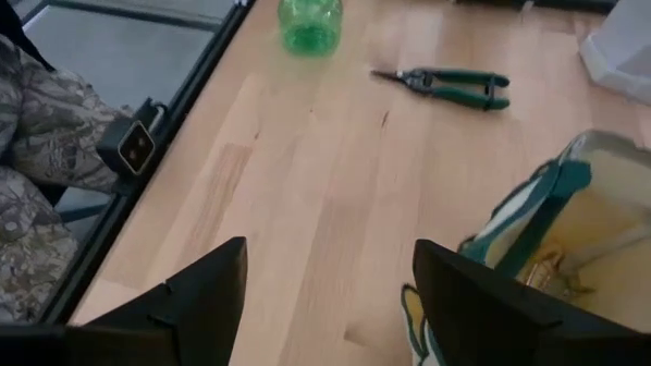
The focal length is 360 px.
Q1. if the hand moves 4 inches straight ahead, does it still fall short of the bag at (x=562, y=240)
A1. yes

Q2. What lateral correction lines the TCP up with the bag at (x=562, y=240)? No need to be exact.
A2. 8 inches right

